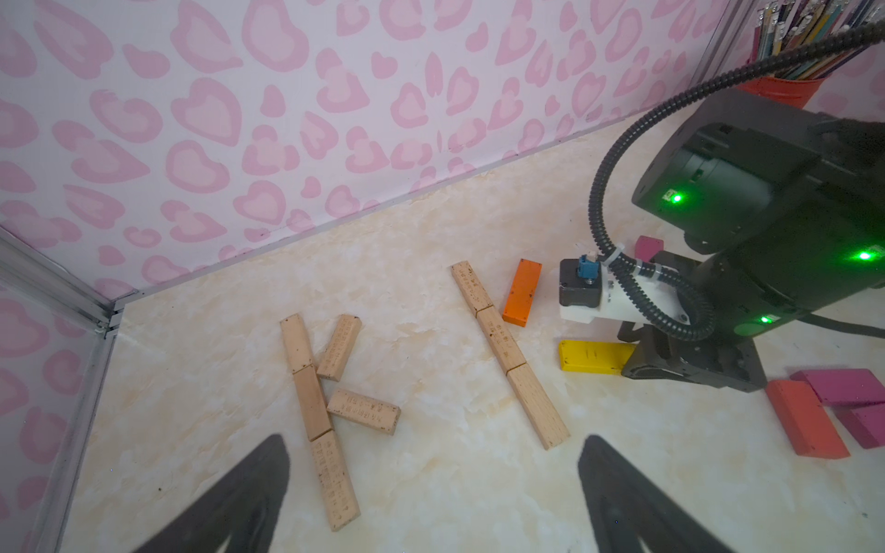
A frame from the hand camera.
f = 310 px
(1) If the yellow block at (600, 358) must leave the photo by the nearest side, which way does it travel, left or right?
Solution: right
(2) To widen the gap between the orange block at (517, 308) and the wooden block at (367, 411) by moving only the wooden block at (367, 411), should it be shoved left or right in the image?
Solution: left
(3) Which is horizontally closer to the image's right edge, the wooden block at (367, 411) or the yellow block at (600, 358)?
Solution: the yellow block
(4) If this image were spun half a turn, would the gripper appear right of the orange block at (517, 308)?
Solution: yes
